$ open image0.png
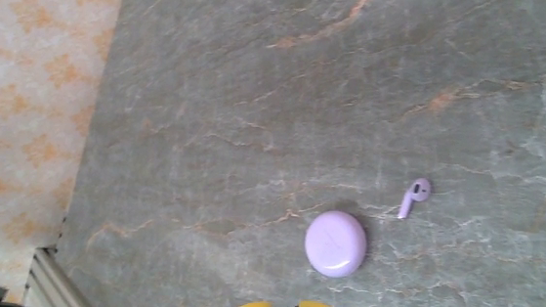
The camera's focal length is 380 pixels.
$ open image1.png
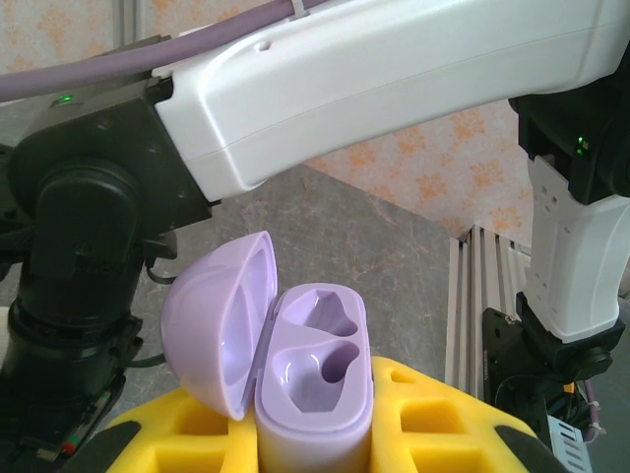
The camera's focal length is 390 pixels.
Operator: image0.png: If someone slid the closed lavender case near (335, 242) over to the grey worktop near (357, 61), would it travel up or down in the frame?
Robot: Up
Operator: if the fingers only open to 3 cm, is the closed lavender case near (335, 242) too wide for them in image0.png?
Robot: Yes
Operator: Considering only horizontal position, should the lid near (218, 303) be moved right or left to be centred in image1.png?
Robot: Right
